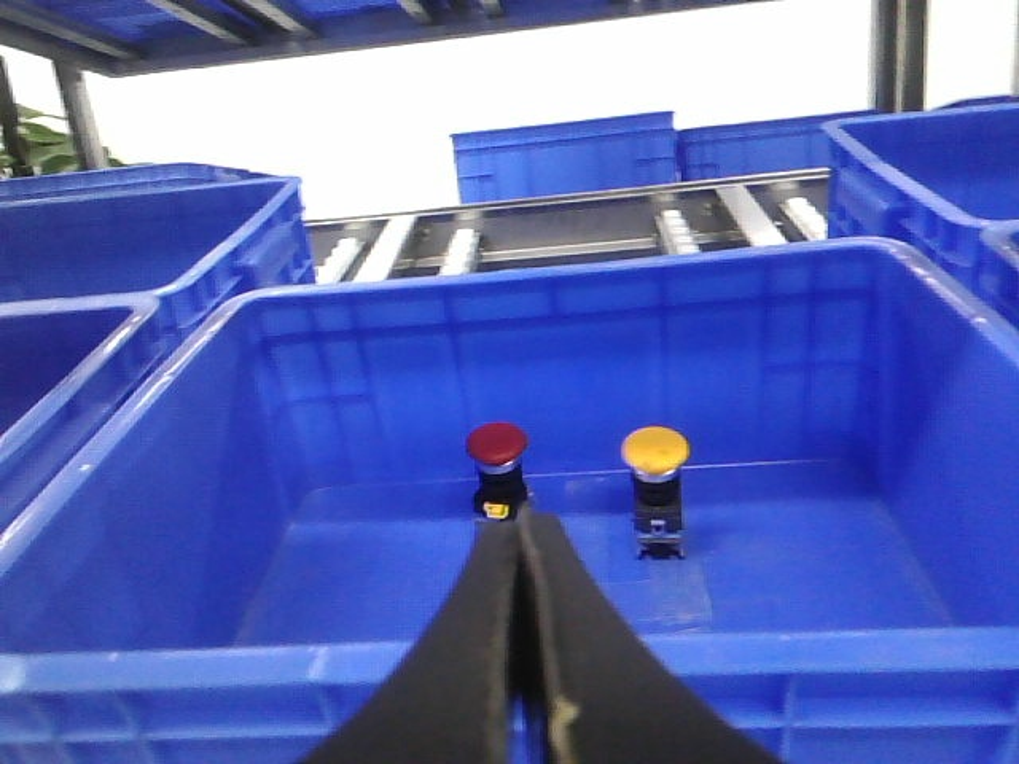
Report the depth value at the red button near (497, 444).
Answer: Roughly 479 mm from the viewpoint.
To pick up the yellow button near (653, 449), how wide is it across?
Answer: Roughly 38 mm.
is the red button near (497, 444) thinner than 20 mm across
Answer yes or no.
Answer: No.
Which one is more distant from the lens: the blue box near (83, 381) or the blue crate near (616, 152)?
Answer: The blue crate lies farther out.
